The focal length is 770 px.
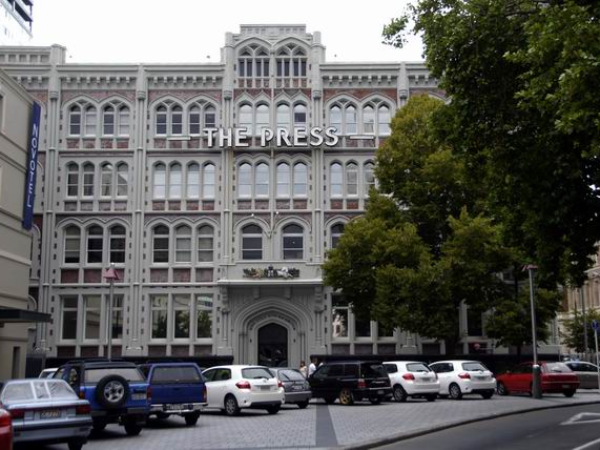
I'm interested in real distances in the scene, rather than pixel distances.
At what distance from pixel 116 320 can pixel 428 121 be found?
86.2ft

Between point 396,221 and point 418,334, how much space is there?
576 centimetres

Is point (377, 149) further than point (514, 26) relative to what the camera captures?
Yes

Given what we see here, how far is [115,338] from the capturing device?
41.4 m

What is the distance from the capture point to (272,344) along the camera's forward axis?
135ft

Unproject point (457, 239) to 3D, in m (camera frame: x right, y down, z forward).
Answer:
(6.92, 0.62, 33.65)

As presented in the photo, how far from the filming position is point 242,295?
40.8 meters

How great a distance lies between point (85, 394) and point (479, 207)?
2313cm

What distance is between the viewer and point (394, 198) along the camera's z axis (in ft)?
122

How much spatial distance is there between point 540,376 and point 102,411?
18818mm

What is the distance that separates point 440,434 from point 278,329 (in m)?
24.1

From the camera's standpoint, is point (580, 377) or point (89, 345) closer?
point (580, 377)

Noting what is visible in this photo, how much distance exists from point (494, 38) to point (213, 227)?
26.0m

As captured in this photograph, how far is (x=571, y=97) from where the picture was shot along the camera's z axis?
13705 mm

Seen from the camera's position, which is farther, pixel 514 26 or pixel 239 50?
pixel 239 50

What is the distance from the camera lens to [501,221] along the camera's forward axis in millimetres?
22293

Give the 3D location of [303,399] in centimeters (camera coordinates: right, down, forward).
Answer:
(11, 578, 2556)

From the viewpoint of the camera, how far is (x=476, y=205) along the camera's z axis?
3564 centimetres

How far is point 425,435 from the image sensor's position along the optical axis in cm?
1751

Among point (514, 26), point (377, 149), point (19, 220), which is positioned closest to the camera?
point (514, 26)

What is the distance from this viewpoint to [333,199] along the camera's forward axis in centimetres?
4235

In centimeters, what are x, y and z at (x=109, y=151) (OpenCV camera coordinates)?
(-1054, -405, 4275)

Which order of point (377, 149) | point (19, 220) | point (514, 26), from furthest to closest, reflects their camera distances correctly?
point (377, 149)
point (19, 220)
point (514, 26)
